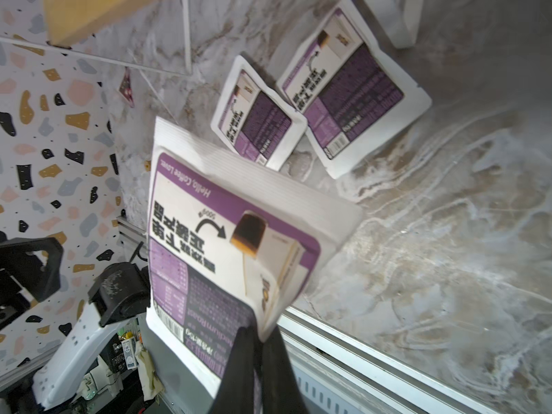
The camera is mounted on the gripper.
Is the spot at pixel x=120, y=212 at a shallower depth than the purple pouch at x=219, y=244? Format: JSON Answer: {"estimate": false}
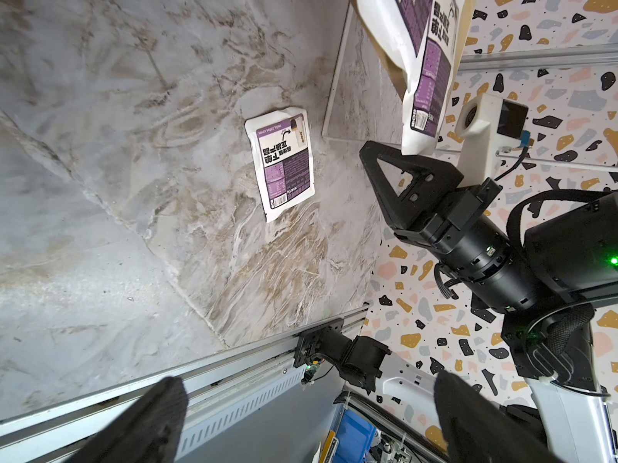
Is the blue bin at x=349, y=433 at a shallower depth than the spot at pixel x=68, y=104? Format: JSON Answer: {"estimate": false}
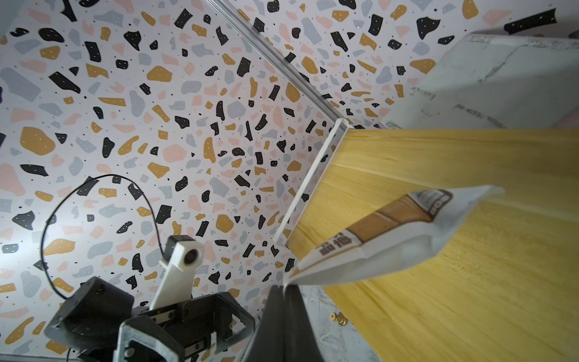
Is the spot at pixel x=349, y=157 at a shallower depth than the spot at pixel x=84, y=74? Format: JSON Answer: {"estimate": true}
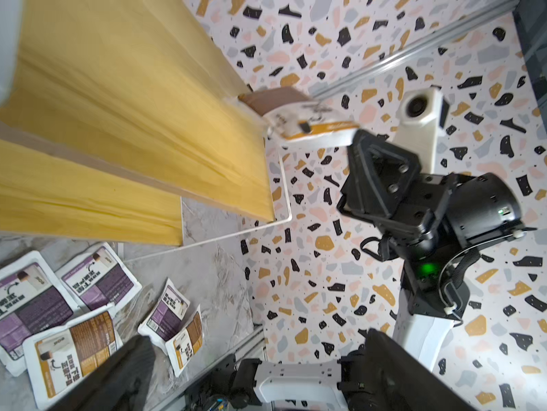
Is the spot at pixel x=85, y=343 at a shallower depth than the held pouch at x=311, y=122? Format: JSON Answer: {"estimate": false}
